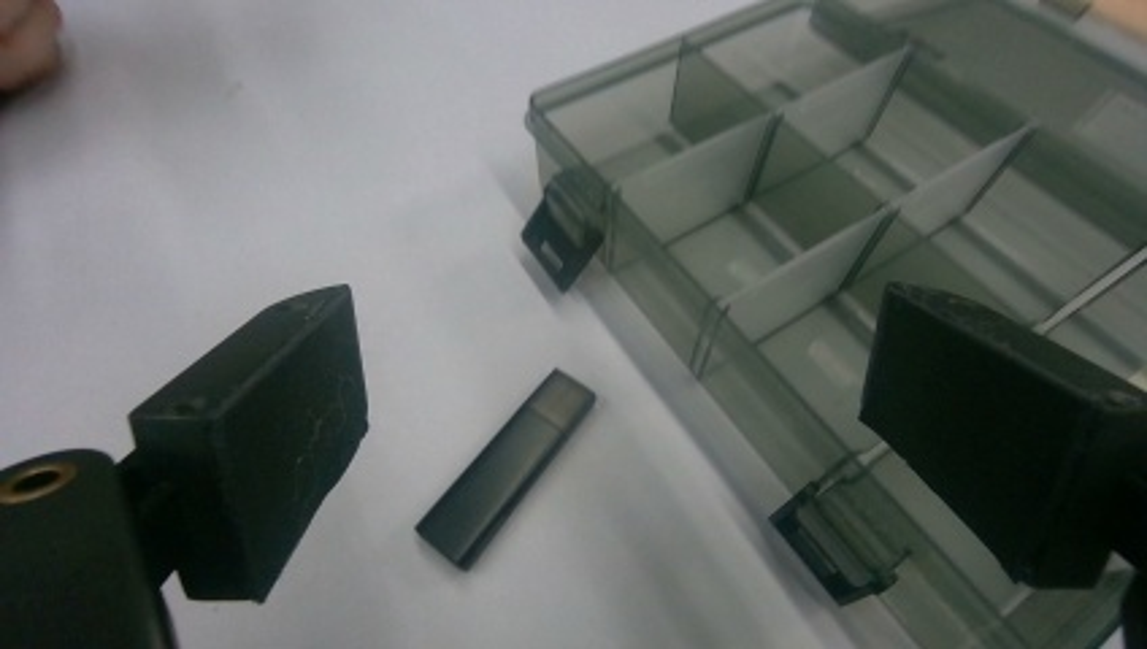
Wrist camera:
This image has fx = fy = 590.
**Is the USB flash drive at (x=507, y=469) more than 3.4 cm in width?
1) No
2) Yes**
1) No

**If you measured the USB flash drive at (x=507, y=469) with a tape, what would you get along its longest side?
1) 6.0 cm
2) 11.8 cm
3) 1.5 cm
4) 3.0 cm**
1) 6.0 cm

